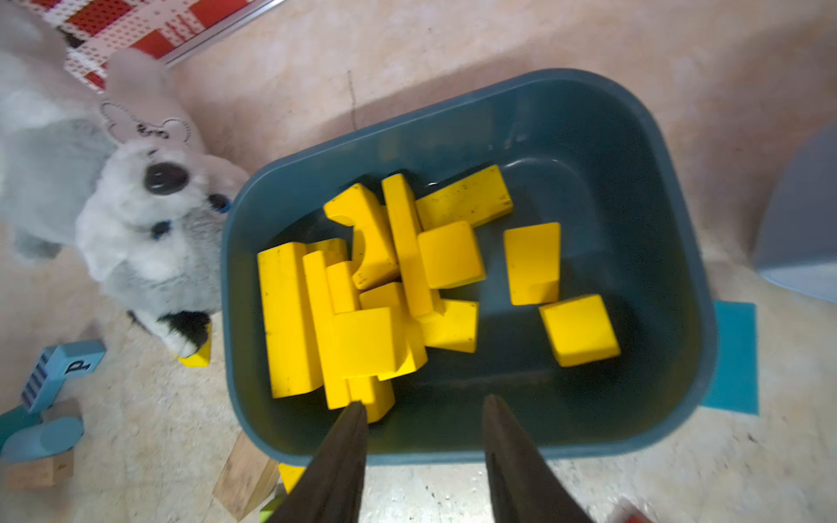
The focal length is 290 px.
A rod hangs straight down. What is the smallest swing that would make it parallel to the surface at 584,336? About 89 deg.
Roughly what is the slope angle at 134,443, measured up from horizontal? About 0 deg.
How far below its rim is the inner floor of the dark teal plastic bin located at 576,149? About 0.06 m.
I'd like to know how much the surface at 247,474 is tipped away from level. About 1 deg.
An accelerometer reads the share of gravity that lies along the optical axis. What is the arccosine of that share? About 17 deg.
